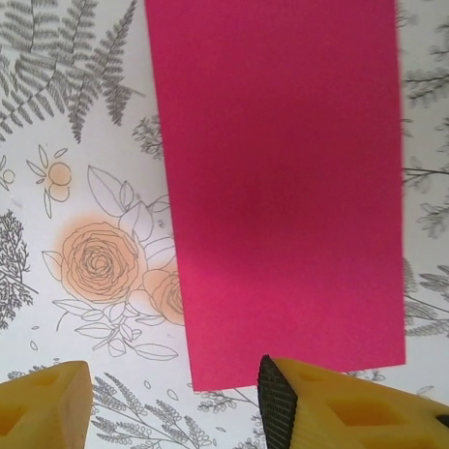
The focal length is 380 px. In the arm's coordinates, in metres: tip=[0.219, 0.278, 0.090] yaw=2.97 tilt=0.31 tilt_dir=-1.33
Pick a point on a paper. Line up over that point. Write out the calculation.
Paper: at (279, 91)
Spot straight below the gripper: (196, 285)
Offset right in the image ≈ 0.034 m
Offset up in the image ≈ 0.082 m
Image right, in the arm's axes = (cos(yaw), sin(yaw)) = (cos(2.97), sin(2.97)) = (-0.985, 0.171)
Image up, in the arm's axes = (-sin(yaw), cos(yaw)) = (-0.171, -0.985)
Move = offset right × image right + offset up × image up = 0.034 × (-0.985, 0.171) + 0.082 × (-0.171, -0.985) = (-0.048, -0.075) m
New position = tip + move = (0.219, 0.278) + (-0.048, -0.075) = (0.171, 0.203) m
Length of the move = √((-0.048)² + (-0.075)²) = 0.089 m
Lined up to begin with (within 0.02 m)? 0.089 ≥ 0.02, so no
